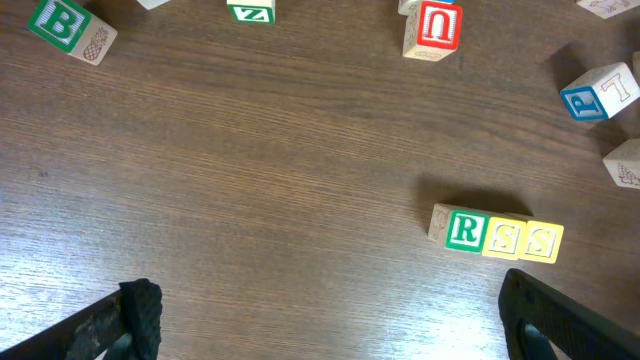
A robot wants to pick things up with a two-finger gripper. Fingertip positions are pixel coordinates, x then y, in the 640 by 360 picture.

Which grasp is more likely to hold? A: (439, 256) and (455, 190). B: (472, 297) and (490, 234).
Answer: A

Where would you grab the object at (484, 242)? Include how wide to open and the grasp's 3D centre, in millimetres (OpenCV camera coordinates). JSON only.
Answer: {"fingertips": [[480, 261], [492, 198]], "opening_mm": 54, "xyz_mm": [137, 41, 267]}

